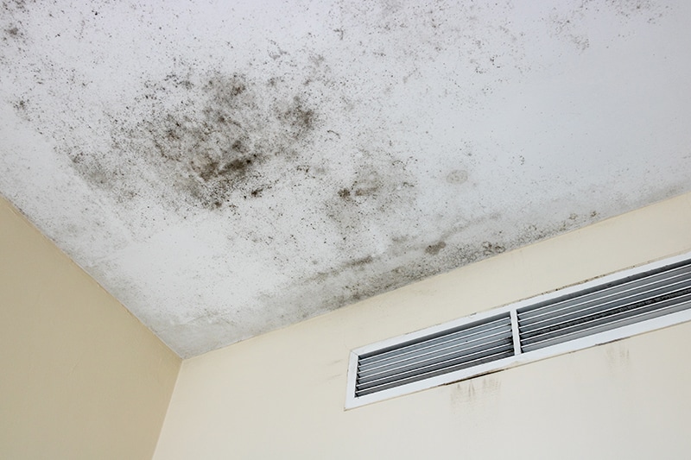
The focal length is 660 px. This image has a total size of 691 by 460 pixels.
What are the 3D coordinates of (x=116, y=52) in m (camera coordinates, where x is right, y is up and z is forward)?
(-0.82, 0.63, 2.35)

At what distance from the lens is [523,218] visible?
2660 millimetres

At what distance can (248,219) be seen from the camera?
2.76m

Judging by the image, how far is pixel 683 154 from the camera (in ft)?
7.93

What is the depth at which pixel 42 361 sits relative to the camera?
2703 mm

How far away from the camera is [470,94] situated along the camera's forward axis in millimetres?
2350

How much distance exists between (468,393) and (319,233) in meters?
0.89

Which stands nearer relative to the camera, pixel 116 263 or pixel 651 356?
pixel 651 356

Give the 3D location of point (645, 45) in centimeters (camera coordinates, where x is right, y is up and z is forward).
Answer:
(100, 62, 220)

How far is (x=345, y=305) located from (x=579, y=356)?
113 centimetres

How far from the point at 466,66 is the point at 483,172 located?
436 mm

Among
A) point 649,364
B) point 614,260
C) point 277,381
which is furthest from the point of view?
point 277,381

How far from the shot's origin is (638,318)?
7.31 feet

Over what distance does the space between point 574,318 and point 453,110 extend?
2.86 ft

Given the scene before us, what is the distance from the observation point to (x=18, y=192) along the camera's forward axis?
278cm

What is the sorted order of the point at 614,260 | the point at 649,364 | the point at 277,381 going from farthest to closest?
1. the point at 277,381
2. the point at 614,260
3. the point at 649,364

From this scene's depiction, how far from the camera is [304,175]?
2.60m

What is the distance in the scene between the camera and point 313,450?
260 cm

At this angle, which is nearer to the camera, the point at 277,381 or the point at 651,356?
the point at 651,356

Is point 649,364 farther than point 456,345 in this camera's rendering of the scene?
No

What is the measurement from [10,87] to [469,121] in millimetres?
1719

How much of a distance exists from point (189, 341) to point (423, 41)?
1920 millimetres

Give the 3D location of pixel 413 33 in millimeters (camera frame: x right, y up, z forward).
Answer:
(229, 665, 2229)
